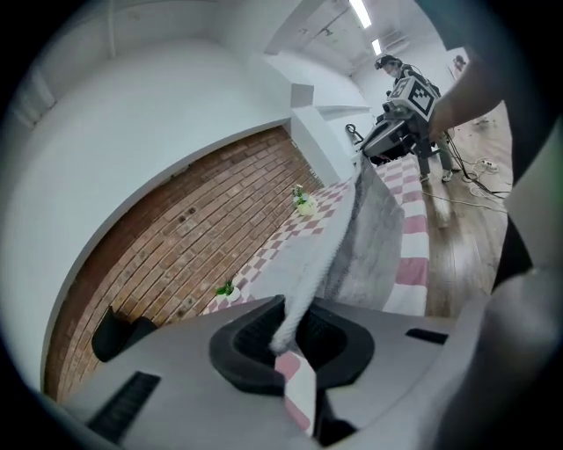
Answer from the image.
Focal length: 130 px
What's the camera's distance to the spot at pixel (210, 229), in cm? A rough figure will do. Roughly 70 cm
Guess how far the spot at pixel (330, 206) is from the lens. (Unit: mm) Roughly 676 mm
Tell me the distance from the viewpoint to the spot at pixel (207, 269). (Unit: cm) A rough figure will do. Roughly 67 cm
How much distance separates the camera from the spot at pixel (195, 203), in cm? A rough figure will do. Roughly 67 cm
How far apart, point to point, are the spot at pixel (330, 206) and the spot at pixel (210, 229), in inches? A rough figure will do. Roughly 27 in
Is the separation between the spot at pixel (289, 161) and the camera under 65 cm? No
